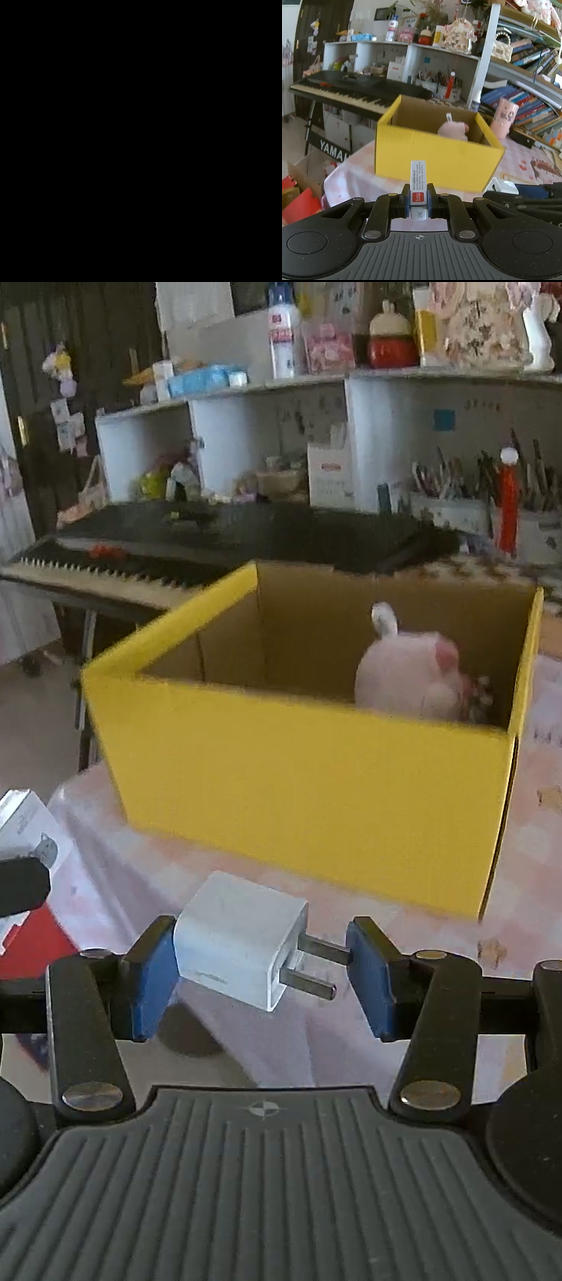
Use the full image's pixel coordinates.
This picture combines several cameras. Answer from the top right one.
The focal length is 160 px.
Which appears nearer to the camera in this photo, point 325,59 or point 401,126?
point 401,126

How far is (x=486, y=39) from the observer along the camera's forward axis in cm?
57.4

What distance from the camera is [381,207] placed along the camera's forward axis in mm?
79

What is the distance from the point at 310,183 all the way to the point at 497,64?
117.1 centimetres

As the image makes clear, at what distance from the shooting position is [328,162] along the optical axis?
3.695 feet

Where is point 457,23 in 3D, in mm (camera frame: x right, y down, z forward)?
(162, -539, 587)

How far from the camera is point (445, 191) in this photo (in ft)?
1.028

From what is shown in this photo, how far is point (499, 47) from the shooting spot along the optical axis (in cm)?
58.4

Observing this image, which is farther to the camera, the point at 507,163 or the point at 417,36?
the point at 417,36

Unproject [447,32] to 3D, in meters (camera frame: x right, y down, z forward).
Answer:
(0.121, -0.508, 0.627)

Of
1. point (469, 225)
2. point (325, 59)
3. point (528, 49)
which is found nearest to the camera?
point (469, 225)

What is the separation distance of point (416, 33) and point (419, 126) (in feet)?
2.034

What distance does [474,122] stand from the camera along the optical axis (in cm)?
45.3

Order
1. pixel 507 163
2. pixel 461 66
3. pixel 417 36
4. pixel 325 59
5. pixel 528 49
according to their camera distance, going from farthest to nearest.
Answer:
pixel 325 59, pixel 461 66, pixel 417 36, pixel 528 49, pixel 507 163

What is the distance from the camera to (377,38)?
89.9 cm

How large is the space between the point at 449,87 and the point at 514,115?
339 millimetres

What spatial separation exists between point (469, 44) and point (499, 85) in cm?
24.1

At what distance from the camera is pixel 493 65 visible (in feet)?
2.366

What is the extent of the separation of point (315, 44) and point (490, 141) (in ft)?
6.527

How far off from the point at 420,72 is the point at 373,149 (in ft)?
2.210

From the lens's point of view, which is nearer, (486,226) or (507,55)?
(486,226)

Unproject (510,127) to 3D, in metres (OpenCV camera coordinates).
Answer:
(0.411, -0.062, 0.665)

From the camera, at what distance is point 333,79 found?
2.766ft
